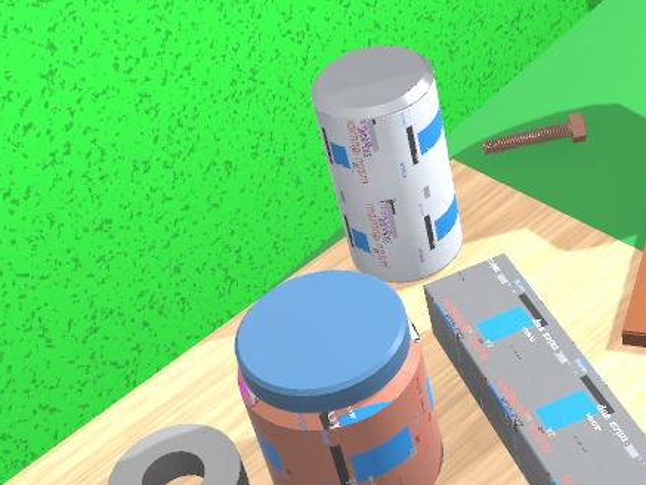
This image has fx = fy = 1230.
Operator: Is the jar at (x=339, y=399) out past 80 centimeters from the camera?
Robot: Nope
Operator: Is the box at (x=563, y=426) out past 26 centimeters from the camera?
Robot: Yep
Operator: Is the bolt at (x=540, y=135) out past 200 centimeters from the camera?
Robot: Nope
Operator: Is the point at (x=327, y=481) out past 20 centimeters from the camera?
Robot: Yep
Operator: Is the point at (x=71, y=83) out past 60 centimeters from the camera?
Robot: Yep
Operator: Is the point at (x=398, y=111) out past 110 centimeters from the camera?
Robot: Nope
Operator: depth of the point at (x=413, y=363)
I need it in centimeters.
Robot: 54.4
Operator: Camera distance of the point at (x=263, y=259)? I need it in centimeters.
Robot: 125.5
